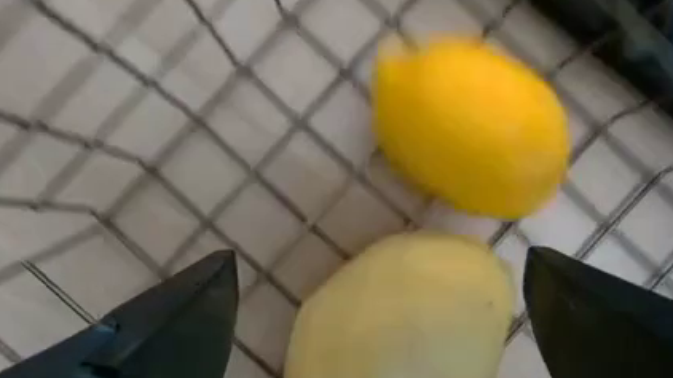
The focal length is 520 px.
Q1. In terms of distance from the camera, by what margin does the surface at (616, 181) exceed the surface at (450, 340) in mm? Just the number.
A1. 58

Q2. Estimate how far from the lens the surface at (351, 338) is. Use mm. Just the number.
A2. 143

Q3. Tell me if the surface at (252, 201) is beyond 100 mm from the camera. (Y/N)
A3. Y

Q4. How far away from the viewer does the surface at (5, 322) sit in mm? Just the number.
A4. 187

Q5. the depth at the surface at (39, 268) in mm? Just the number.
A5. 188

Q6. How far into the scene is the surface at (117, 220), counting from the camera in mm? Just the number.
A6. 189

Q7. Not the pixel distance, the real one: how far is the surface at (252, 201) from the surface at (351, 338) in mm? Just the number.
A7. 70

